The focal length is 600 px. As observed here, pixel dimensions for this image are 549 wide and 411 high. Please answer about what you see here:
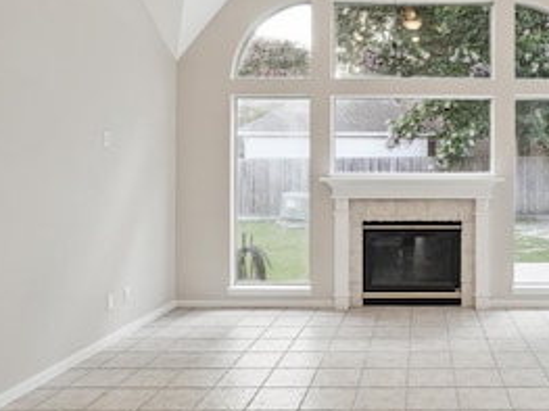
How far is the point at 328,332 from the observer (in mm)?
5398

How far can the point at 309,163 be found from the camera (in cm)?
626

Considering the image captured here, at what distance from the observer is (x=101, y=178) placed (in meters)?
5.15

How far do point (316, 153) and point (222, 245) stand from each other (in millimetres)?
1342

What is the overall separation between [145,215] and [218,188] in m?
0.84

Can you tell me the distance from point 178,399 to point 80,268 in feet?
4.55

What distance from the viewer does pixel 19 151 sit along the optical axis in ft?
13.9

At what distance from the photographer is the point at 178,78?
6416mm

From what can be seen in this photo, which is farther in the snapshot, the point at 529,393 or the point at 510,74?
the point at 510,74

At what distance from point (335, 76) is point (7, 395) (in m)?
3.82

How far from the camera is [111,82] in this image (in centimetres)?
525

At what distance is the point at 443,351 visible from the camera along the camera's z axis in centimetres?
467

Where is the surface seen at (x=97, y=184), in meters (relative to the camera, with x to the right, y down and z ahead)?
(-1.30, -0.18, 5.09)

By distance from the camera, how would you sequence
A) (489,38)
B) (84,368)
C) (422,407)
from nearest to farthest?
(422,407) → (84,368) → (489,38)

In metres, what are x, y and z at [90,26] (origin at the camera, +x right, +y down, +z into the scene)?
(-1.33, -1.38, 4.92)

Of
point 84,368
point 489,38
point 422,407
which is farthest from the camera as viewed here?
point 489,38

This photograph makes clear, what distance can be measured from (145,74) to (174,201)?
52.7 inches

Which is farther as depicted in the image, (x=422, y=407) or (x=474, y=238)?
(x=474, y=238)

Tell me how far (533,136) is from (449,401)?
128 inches

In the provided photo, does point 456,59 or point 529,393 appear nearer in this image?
point 529,393

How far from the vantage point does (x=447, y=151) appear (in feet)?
19.6

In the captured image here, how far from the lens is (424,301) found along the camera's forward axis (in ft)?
20.0

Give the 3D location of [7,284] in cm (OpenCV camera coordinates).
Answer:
(-156, 47, 422)
